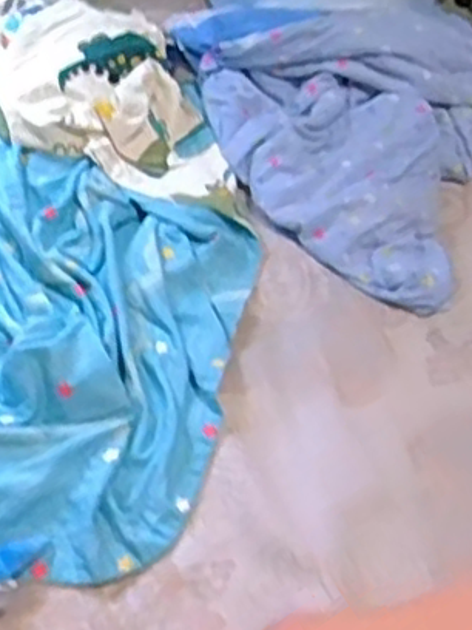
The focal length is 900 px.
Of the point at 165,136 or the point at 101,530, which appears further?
the point at 165,136

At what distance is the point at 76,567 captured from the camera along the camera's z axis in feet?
3.184

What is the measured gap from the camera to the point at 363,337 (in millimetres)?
1187

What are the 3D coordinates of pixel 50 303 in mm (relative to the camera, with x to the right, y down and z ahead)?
(-239, -16, 1160)

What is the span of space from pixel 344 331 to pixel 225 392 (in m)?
0.190

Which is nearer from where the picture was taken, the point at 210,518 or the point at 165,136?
the point at 210,518

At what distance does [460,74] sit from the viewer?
138.9cm

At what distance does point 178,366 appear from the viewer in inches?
43.90

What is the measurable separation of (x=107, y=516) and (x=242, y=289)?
352 millimetres

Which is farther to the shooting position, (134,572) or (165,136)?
(165,136)

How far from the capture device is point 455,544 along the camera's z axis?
3.297ft

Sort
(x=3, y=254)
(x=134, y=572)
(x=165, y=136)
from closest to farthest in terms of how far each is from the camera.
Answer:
(x=134, y=572) → (x=3, y=254) → (x=165, y=136)

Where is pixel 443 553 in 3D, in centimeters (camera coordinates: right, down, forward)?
(22.2, 25.3, 99.6)

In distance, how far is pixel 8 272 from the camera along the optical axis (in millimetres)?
1195

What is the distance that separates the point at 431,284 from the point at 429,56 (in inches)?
15.47

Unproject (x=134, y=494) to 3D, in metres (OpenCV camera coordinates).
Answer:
(-0.112, 0.197, 1.022)

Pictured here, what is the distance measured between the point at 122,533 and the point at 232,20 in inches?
34.44

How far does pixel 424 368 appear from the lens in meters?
1.163

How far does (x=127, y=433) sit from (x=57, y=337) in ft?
0.460

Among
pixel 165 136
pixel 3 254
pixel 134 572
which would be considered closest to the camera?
pixel 134 572

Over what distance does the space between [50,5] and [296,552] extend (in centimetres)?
94.2

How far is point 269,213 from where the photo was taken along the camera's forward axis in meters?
1.276

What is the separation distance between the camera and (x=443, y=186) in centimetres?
136.8
